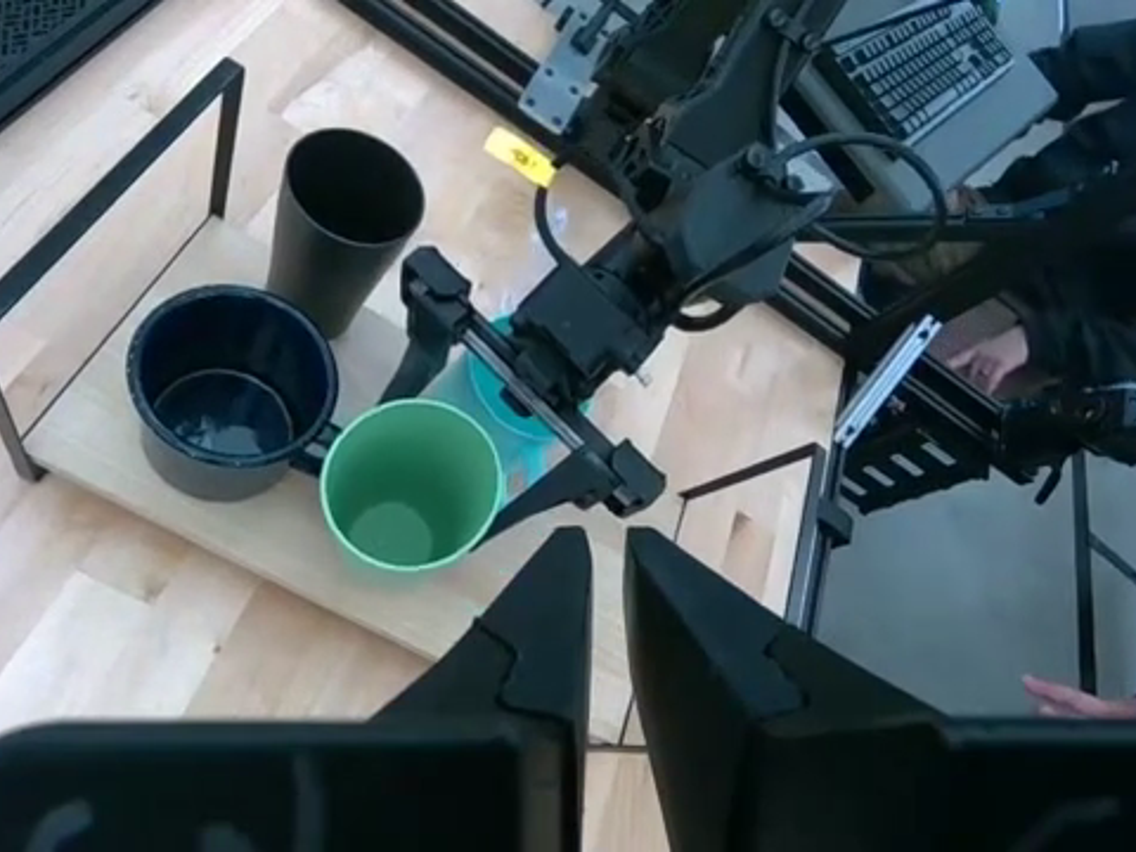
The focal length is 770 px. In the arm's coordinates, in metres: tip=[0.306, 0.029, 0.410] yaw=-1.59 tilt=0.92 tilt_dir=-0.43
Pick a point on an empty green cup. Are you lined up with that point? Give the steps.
Empty green cup: at (408, 483)
Going straight down, the gripper lands at: (224, 754)
Error right in the picture ≈ 0.066 m
Error up in the picture ≈ 0.146 m
Picture right, in the arm's axes = (cos(yaw), sin(yaw)) = (cos(-1.59), sin(-1.59)) = (-0.019, -1.000)
Picture up, in the arm's axes = (-sin(yaw), cos(yaw)) = (1.000, -0.019)
Move = error right × picture right + error up × picture up = 0.066 × (-0.019, -1.000) + 0.146 × (1.000, -0.019) = (0.145, -0.069) m
Goal = tip + move = (0.306, 0.029) + (0.145, -0.069) = (0.451, -0.040) m
Distance to move = √(0.145² + (-0.069)²) = 0.161 m
Lined up (within 0.02 m)? 0.161 ≥ 0.02, so no
